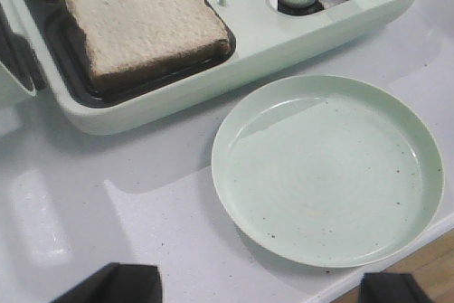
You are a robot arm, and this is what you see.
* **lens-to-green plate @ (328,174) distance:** 370 mm
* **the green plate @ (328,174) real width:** 183 mm
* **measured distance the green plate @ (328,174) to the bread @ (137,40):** 181 mm
